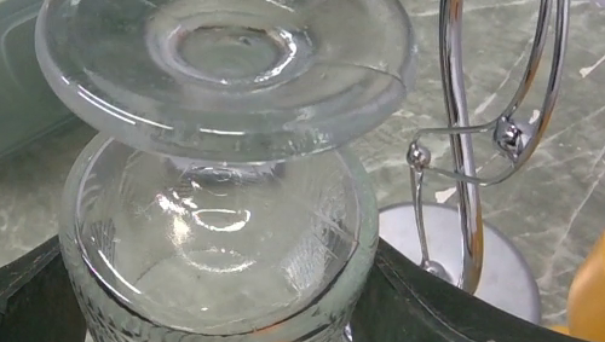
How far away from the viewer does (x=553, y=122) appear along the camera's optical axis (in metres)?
0.478

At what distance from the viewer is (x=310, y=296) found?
10.1 cm

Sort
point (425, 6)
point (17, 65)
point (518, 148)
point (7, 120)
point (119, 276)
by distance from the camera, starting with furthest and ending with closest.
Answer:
point (425, 6), point (7, 120), point (17, 65), point (518, 148), point (119, 276)

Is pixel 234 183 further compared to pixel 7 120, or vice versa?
pixel 7 120

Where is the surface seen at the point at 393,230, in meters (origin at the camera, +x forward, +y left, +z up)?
(0.417, -0.069, -0.046)

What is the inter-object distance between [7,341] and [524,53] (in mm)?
533

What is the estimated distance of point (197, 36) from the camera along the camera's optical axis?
0.293 ft

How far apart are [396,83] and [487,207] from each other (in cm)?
37.4

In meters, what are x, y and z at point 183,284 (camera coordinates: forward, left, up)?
(0.098, 0.023, -0.022)

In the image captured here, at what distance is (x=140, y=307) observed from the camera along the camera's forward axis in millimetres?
95

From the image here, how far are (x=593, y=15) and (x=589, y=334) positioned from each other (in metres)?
0.412

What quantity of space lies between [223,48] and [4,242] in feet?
1.434

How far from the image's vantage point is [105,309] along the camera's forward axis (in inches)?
3.79

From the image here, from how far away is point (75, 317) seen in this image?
0.395 ft

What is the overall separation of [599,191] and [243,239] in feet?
1.351

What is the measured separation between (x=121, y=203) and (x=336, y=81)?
0.049 metres

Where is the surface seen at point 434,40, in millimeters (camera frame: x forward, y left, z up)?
(547, -131, 132)

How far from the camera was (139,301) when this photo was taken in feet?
0.312

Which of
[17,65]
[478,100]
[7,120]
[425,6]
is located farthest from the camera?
[425,6]

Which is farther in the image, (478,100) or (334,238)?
(478,100)

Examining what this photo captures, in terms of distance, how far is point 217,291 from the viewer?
99mm

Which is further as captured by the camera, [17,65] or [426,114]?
[426,114]

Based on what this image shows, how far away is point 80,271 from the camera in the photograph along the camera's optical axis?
98mm
